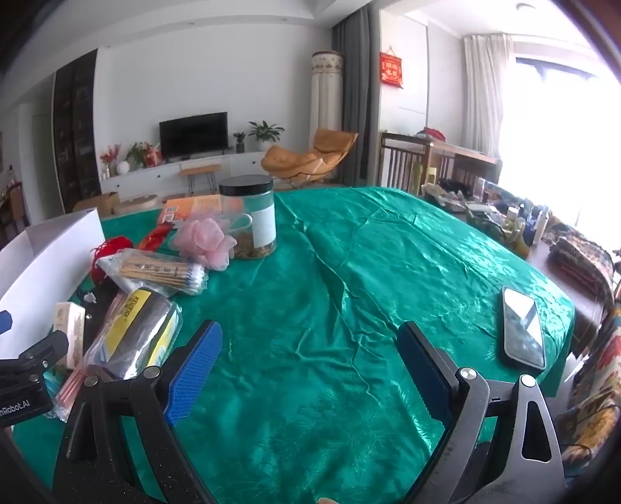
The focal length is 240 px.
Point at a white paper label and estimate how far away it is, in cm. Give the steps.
Pixel: (264, 221)
Opposite edges: (262, 210), (266, 245)
Span in pixels = √((266 − 262)² + (245 − 210)²) = 35 px
Physical span ≈ 5.5 cm
Distance = focal length × physical span ÷ span in pixels = 240 × 5.5 ÷ 35 = 37.7 cm
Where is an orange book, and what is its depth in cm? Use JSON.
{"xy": [179, 209], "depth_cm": 50.4}
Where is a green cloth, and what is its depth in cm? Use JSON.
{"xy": [309, 406], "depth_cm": 17.0}
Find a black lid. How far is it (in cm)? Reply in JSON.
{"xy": [244, 184], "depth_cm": 32.0}
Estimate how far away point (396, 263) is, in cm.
36.6
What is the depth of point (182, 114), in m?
2.187
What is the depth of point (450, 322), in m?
0.249
